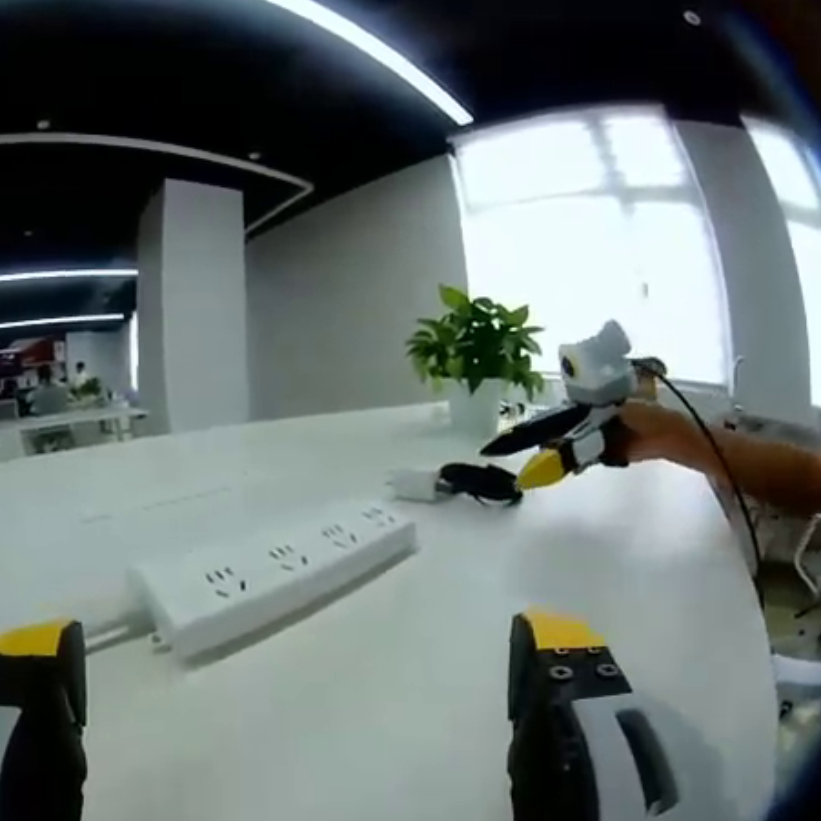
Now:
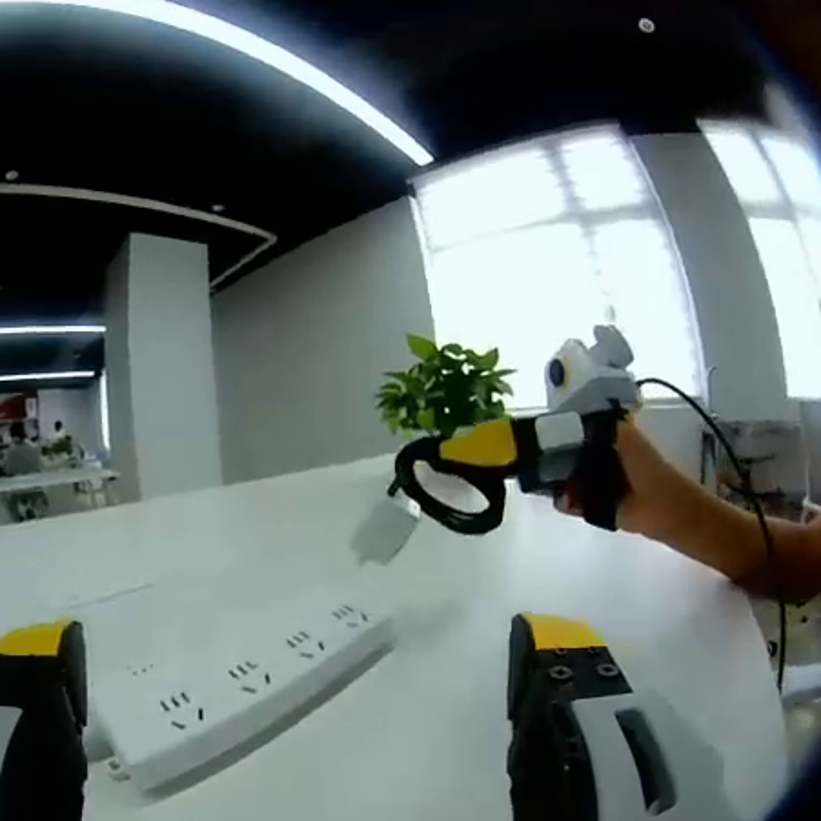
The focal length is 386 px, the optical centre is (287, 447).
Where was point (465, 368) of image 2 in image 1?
[495, 323]
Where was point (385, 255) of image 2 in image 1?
[422, 210]
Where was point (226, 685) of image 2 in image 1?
[267, 562]
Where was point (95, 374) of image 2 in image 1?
[125, 316]
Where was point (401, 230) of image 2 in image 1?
[439, 186]
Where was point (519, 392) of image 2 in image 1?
[546, 352]
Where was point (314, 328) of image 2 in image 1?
[347, 277]
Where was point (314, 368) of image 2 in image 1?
[346, 317]
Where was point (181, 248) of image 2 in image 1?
[216, 194]
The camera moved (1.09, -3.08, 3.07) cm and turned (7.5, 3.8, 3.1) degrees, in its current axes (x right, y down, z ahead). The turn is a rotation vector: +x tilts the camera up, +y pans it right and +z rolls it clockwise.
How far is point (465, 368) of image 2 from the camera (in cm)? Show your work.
In image 1: (495, 323)
Lens distortion: too large to triangulate
Depth ≈ 86.9 cm
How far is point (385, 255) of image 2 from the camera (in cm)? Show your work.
In image 1: (422, 210)
Lens distortion: too large to triangulate
Depth ≈ 243.9 cm
